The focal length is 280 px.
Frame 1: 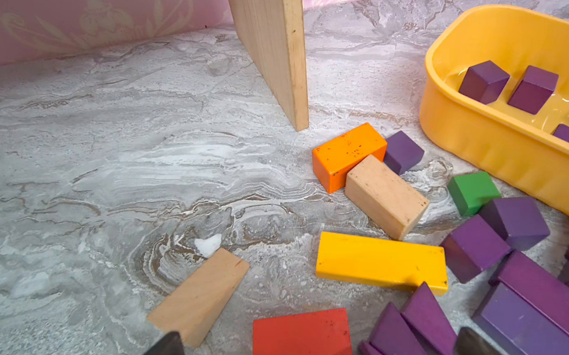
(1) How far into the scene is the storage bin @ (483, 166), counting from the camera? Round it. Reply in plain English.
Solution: Depth: 22 cm.
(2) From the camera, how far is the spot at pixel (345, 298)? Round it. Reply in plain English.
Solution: Its depth is about 19 cm.
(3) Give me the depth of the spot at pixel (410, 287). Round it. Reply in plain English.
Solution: 18 cm.
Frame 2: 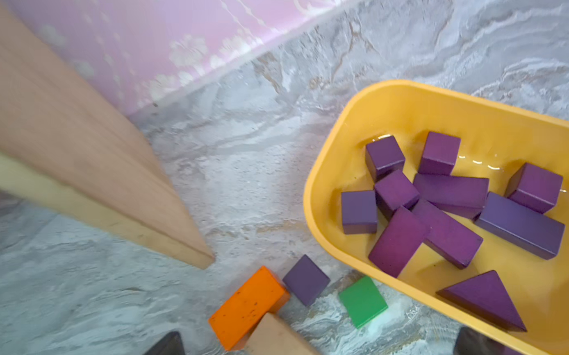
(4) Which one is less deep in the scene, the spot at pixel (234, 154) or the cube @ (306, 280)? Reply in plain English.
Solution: The nearer one is the cube @ (306, 280).
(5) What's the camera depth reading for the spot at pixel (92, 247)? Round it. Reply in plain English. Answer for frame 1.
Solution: It's 24 cm away.
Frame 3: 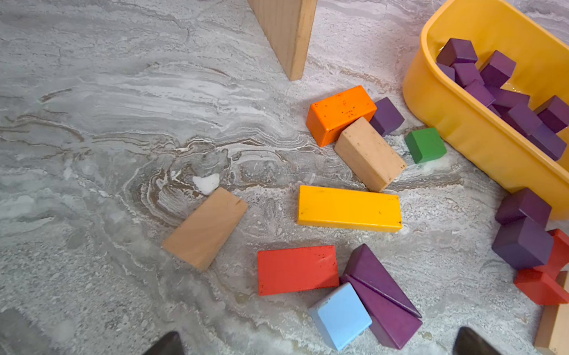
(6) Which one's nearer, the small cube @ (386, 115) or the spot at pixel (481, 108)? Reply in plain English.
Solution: The spot at pixel (481, 108).
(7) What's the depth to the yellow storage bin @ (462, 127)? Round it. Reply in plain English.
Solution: The depth is 25 cm.
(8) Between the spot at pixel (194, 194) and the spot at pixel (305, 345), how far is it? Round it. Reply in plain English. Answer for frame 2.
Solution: Around 19 cm, point to point.
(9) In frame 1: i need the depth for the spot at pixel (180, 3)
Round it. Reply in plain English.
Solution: About 42 cm from the camera.
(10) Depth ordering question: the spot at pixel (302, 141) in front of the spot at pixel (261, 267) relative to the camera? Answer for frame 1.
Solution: No
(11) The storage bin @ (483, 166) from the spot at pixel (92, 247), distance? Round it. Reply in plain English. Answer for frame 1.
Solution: Estimated: 33 cm.
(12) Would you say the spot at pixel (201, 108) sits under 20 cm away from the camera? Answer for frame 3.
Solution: No
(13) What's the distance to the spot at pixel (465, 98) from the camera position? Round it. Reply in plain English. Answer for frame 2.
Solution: Looks like 22 cm.
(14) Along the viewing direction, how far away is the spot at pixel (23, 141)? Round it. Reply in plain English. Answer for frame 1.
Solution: About 32 cm from the camera.
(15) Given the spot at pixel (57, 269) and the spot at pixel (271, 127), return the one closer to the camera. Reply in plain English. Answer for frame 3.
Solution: That would be the spot at pixel (57, 269).
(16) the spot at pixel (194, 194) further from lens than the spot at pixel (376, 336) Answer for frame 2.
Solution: Yes
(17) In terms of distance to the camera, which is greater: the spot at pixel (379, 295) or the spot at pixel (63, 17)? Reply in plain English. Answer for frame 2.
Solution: The spot at pixel (63, 17), I'd say.
